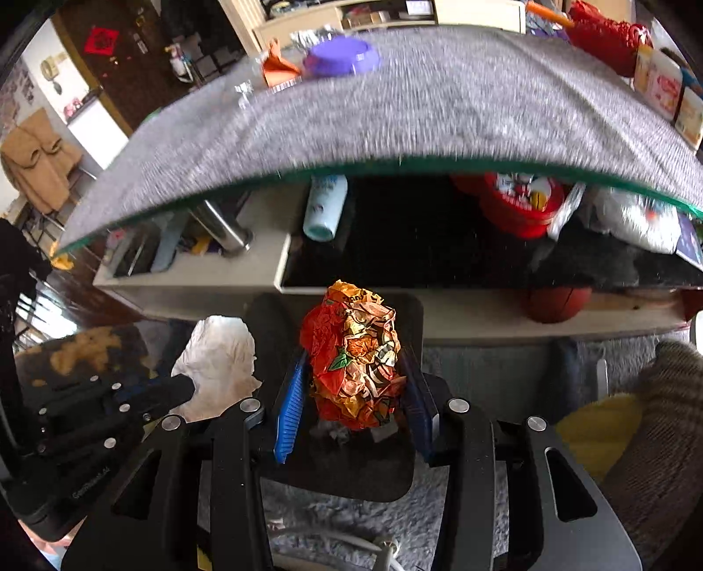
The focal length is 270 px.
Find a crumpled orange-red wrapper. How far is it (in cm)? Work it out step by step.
Pixel: (354, 352)
Edge pixels: (309, 362), (400, 347)
Span in pixels = sqrt((400 - 309)**2 + (362 - 347)**2) = 92 px
Real span ~ 3.7 cm
Distance from the camera = focal length * real span / span in pixels = 270 * 3.7 / 92 = 10.9 cm
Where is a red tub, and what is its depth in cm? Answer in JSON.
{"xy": [519, 202], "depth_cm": 23.6}
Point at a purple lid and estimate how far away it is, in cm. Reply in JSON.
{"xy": [343, 57], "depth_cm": 17.3}
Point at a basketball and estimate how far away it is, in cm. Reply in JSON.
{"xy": [556, 303], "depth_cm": 27.7}
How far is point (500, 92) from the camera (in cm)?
13.1
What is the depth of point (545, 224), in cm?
24.2
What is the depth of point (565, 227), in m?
0.258
